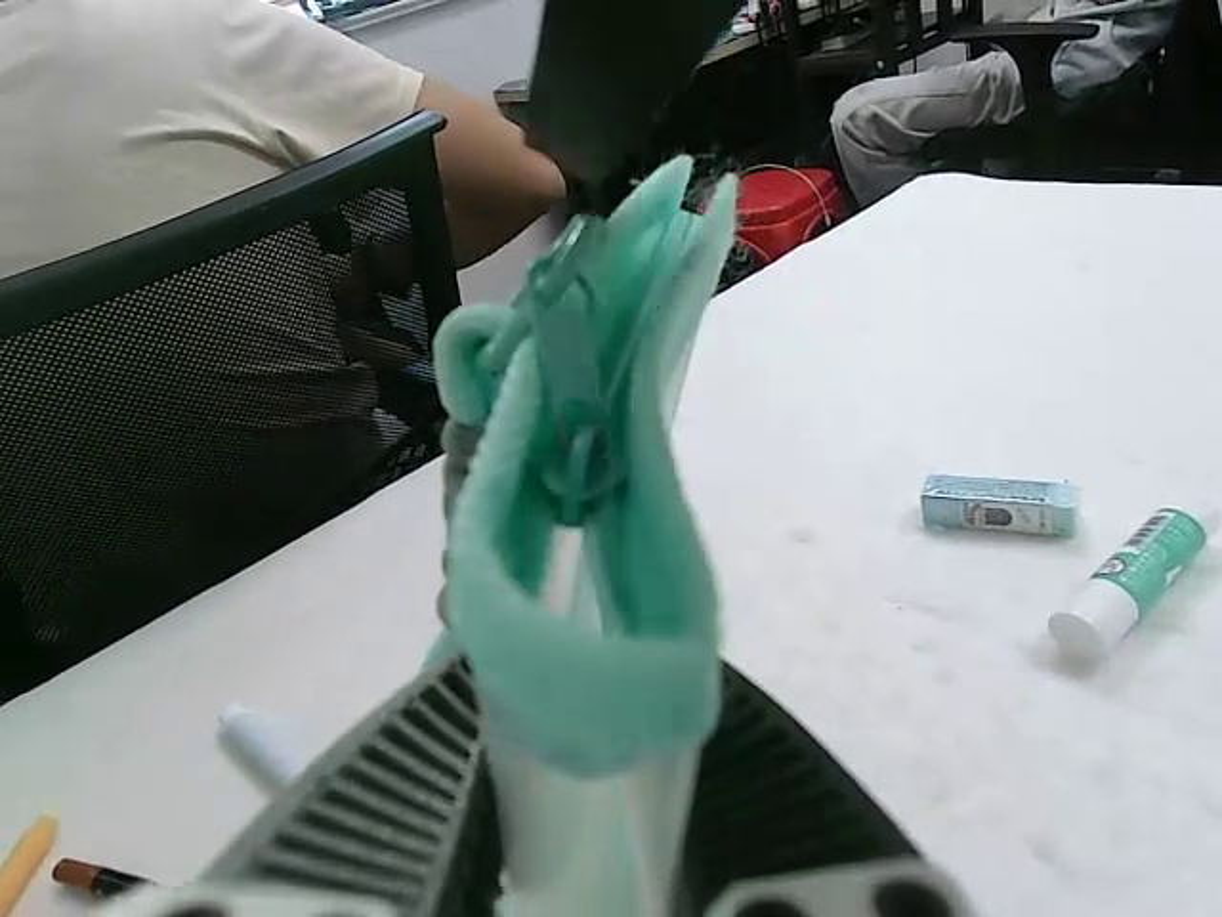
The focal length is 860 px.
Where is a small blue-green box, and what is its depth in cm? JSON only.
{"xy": [997, 501], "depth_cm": 33.6}
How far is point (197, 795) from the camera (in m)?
0.354
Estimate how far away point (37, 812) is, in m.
0.379
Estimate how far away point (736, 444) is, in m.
0.446
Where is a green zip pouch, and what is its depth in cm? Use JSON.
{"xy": [592, 574], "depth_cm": 10.7}
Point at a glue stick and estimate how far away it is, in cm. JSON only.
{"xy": [1129, 585], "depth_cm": 29.1}
